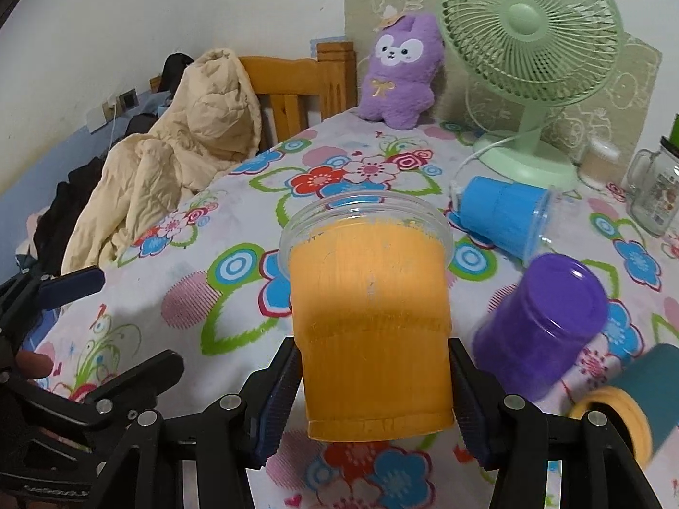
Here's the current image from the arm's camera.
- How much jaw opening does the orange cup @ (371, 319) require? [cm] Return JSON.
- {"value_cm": 5.6}
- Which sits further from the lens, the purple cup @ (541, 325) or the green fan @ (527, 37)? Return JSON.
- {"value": "green fan"}
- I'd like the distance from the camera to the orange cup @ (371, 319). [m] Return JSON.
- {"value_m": 0.088}
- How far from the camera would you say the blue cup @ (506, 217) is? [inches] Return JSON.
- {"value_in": 8.6}
